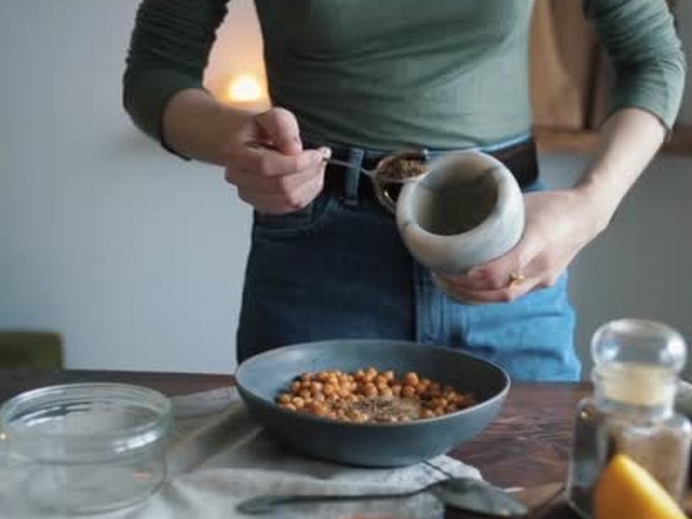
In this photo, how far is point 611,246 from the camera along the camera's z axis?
2.48 metres

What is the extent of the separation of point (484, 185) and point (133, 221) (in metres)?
1.98

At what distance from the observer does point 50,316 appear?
271cm

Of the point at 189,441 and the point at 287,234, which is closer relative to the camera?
the point at 189,441

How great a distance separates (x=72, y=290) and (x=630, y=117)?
197 centimetres

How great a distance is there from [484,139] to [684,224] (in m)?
1.49

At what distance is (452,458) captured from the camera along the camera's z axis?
848mm

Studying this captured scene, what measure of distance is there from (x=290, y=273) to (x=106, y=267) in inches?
65.8

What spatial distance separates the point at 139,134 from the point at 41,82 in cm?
30

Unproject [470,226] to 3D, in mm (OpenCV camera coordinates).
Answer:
(113, -30, 829)

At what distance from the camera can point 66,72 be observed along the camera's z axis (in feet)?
8.45

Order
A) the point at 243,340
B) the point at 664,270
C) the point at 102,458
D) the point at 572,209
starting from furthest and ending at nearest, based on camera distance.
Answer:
the point at 664,270, the point at 243,340, the point at 572,209, the point at 102,458

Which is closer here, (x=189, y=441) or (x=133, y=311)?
(x=189, y=441)

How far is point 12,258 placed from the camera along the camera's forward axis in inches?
105

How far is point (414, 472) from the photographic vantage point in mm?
806

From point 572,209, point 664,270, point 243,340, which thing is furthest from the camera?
point 664,270

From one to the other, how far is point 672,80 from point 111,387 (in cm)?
75

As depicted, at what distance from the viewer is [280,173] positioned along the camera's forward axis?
2.95 feet

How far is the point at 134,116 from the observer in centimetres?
113

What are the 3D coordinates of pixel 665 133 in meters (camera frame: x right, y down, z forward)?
(0.39, -0.16, 1.12)

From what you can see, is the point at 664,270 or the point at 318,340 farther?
the point at 664,270

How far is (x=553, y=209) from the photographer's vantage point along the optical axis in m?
0.93

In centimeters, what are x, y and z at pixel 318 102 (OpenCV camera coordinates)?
(-3, -19, 112)
